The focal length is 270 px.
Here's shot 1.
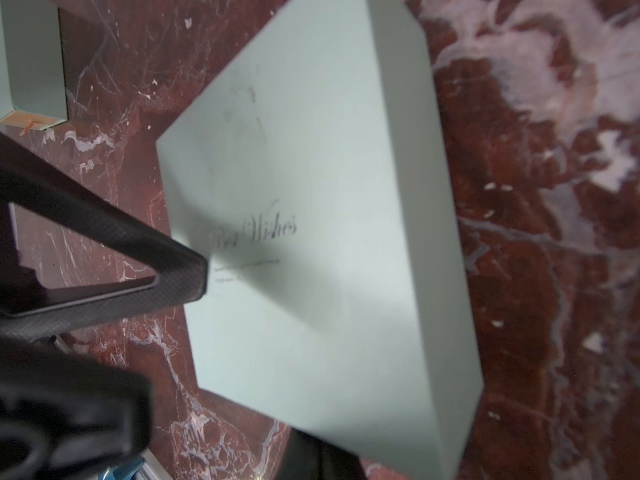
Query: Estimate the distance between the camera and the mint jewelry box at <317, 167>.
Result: Its depth is about 6.2 centimeters.
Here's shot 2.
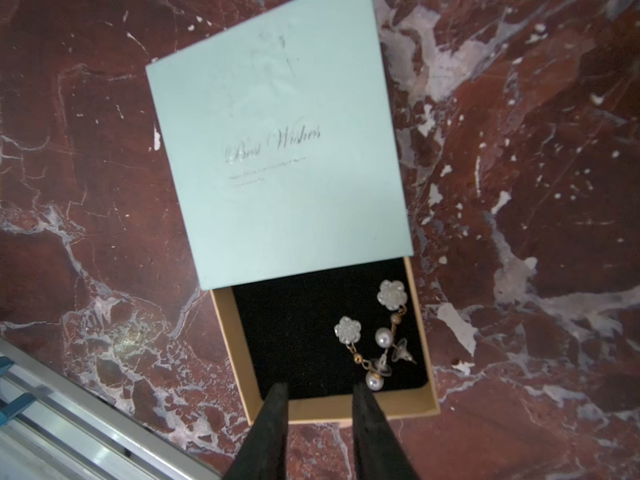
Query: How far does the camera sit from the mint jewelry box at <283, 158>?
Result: Depth: 10.5 centimeters.
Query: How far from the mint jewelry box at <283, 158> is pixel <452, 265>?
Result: That's roughly 9.2 centimeters.
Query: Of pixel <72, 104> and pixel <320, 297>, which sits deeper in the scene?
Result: Pixel <72, 104>, I'd say.
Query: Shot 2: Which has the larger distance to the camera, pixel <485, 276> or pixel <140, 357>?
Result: Farther: pixel <140, 357>
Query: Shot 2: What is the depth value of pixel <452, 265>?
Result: Its depth is about 13.1 centimeters.
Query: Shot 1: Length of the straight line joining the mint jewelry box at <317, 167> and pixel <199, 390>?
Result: It comes to 16.8 centimeters.
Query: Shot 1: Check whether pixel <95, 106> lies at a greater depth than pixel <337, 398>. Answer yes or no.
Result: yes
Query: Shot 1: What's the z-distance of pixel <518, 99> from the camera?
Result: It's about 7.1 centimeters away.
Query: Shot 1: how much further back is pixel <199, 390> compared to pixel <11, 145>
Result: Close to 9.1 centimeters.
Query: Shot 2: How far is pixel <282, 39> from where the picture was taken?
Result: Depth: 9.9 centimeters.
